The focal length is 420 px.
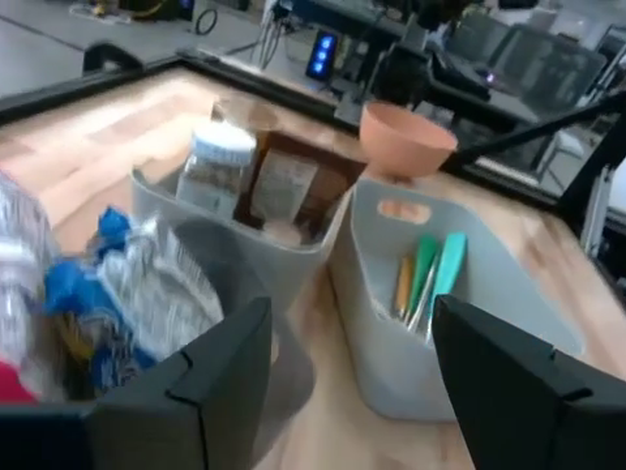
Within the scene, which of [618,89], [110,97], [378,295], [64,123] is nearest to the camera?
[378,295]

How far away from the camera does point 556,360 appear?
6.9 centimetres

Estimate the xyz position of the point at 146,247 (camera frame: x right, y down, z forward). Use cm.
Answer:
(-8.2, 0.6, 20.8)

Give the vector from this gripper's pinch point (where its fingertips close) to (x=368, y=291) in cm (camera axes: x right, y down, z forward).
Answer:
(2.6, 1.7, 17.1)

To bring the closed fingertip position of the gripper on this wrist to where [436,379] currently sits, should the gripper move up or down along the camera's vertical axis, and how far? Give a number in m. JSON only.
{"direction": "down", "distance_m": 0.063}

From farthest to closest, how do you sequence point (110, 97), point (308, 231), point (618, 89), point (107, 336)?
1. point (618, 89)
2. point (110, 97)
3. point (308, 231)
4. point (107, 336)

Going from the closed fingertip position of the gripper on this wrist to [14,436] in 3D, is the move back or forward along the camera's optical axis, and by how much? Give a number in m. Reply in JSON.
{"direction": "back", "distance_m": 0.073}

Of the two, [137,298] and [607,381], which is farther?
[137,298]

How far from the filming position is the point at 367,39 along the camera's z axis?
43.54 inches

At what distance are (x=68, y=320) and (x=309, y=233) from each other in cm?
20.3

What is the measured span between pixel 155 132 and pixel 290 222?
0.255 metres

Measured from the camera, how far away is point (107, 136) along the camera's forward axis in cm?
46.3

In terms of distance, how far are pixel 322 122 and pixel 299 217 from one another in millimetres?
430

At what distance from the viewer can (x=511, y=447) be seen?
0.236 ft

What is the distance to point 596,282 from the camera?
22.40 inches

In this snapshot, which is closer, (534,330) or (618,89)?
(534,330)

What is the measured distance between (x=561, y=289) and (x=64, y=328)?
53.2 centimetres

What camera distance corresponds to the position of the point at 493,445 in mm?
78

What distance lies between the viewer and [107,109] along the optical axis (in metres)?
0.515

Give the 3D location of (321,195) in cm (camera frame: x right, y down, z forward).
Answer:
(0.7, -3.1, 33.6)

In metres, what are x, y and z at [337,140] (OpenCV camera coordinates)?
(0.040, -0.155, 0.694)

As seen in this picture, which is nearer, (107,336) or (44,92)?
(107,336)

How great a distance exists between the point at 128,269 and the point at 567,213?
0.763m

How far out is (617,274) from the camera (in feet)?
2.499

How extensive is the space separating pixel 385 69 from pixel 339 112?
4.85 inches

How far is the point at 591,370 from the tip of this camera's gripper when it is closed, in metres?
0.054

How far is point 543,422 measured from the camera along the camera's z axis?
6.3cm
